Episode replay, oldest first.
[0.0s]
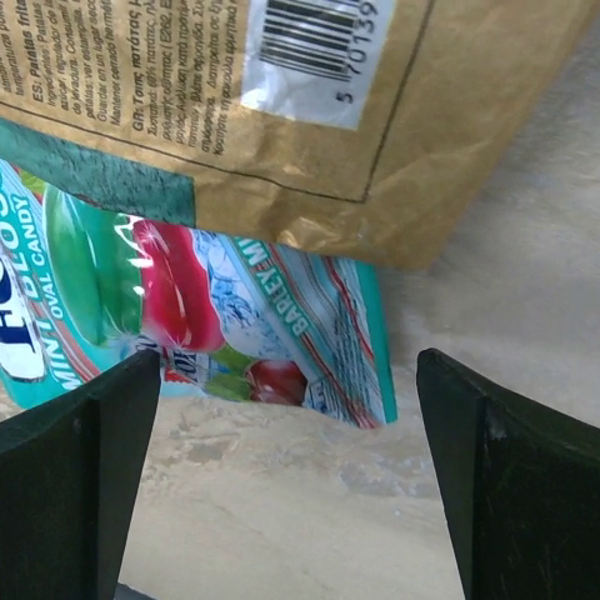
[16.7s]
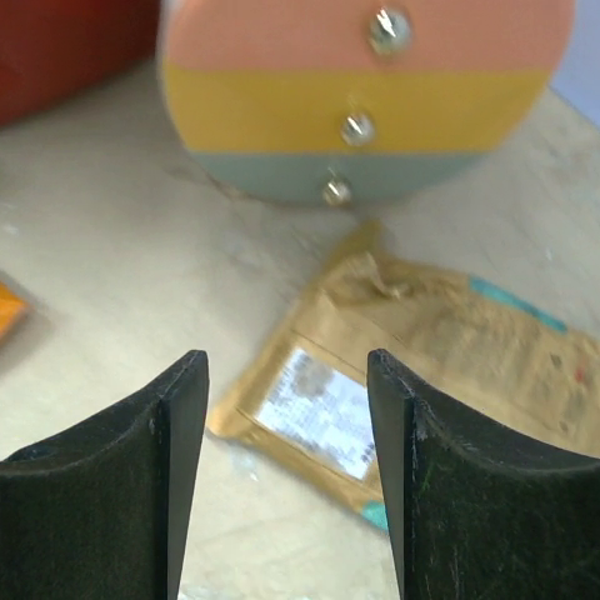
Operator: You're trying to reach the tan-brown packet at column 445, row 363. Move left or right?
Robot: Right.
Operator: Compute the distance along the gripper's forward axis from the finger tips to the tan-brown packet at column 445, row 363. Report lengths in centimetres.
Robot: 12 centimeters.
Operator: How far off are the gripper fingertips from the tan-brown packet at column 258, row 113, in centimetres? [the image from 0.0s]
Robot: 8 centimeters.
